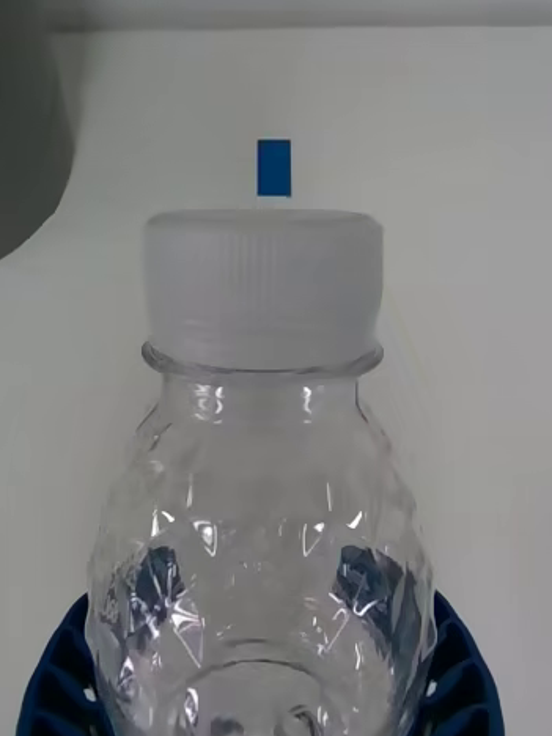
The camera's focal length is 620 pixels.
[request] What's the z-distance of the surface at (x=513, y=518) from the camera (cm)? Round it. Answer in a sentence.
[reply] The camera is 29 cm from the surface at (x=513, y=518).
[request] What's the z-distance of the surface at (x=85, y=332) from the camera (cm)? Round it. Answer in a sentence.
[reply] The camera is 31 cm from the surface at (x=85, y=332).
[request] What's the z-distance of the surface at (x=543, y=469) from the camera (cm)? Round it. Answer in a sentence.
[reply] The camera is 30 cm from the surface at (x=543, y=469).
